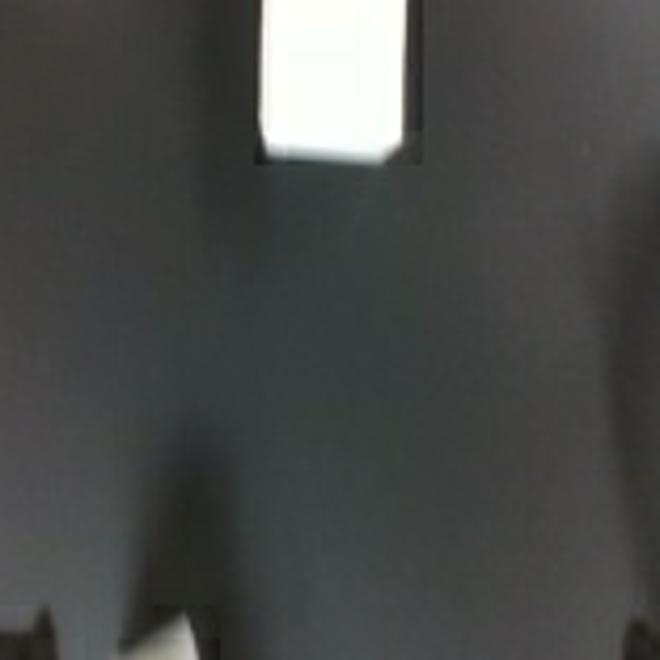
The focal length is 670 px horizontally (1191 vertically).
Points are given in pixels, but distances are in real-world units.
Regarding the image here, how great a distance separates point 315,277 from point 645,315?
0.276 ft

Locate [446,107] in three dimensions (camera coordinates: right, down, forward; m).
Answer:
(0.029, -0.032, 0.171)

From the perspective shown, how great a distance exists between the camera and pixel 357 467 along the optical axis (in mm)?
172

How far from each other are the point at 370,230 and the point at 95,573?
0.086 m

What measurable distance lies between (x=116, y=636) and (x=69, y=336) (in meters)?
0.045

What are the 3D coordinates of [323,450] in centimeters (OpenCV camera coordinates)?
(-0.2, 1.7, 17.1)

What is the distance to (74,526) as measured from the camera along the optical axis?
167 millimetres

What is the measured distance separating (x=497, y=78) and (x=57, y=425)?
0.400 feet

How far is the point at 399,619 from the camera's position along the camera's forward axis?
0.173 m

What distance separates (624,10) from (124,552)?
148mm

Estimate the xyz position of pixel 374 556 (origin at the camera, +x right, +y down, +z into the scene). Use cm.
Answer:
(1.1, 3.3, 17.2)

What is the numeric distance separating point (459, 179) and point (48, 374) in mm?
108

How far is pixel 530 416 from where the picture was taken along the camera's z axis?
174 mm

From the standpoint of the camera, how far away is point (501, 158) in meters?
0.172

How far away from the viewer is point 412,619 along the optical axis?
0.569 ft

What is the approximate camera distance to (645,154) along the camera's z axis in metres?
0.174

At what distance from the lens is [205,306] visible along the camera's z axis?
16.8 cm

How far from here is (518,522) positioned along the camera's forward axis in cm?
17.5
